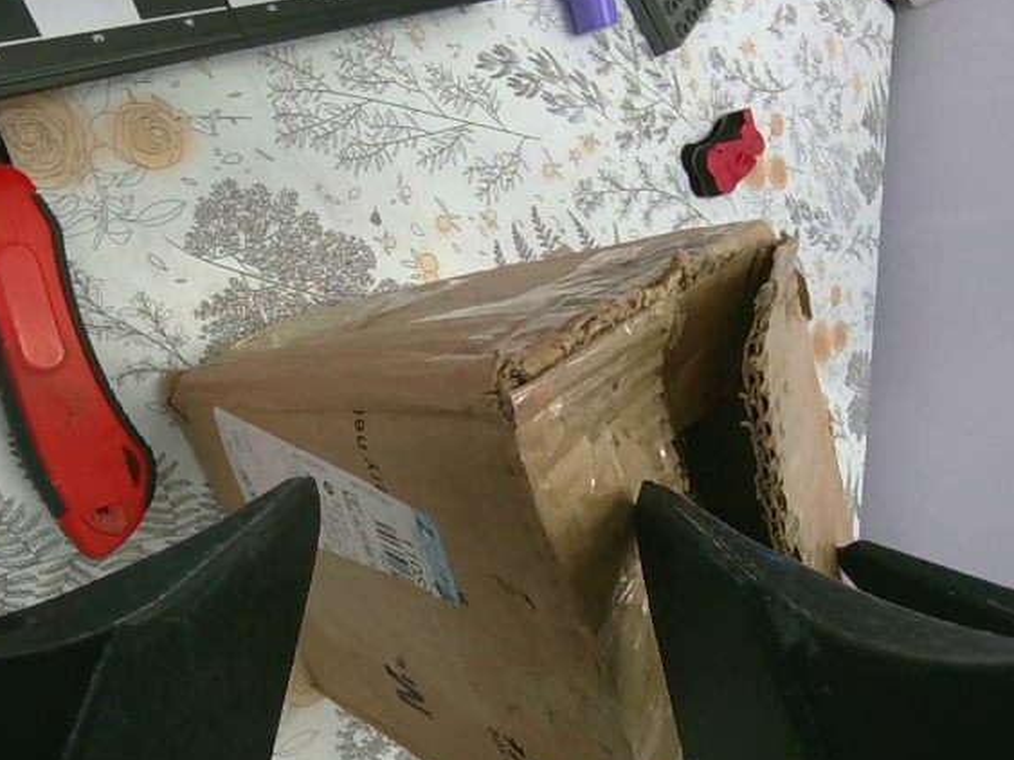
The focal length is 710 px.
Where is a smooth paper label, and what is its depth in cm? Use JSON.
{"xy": [371, 528], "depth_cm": 18.6}
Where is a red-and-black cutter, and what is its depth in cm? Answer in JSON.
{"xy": [90, 465], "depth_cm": 25.4}
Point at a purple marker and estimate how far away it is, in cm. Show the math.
Pixel: (588, 6)
Edges: (568, 4), (614, 0)
Size in pixels = √((614 − 568)² + (4 − 0)²) = 46 px
Real size ≈ 2.7 cm
Distance from the camera = focal length × real size ÷ size in pixels = 710 × 2.7 ÷ 46 = 41.7 cm
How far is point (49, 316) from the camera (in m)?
0.247
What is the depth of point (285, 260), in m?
0.321
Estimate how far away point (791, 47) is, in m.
0.595
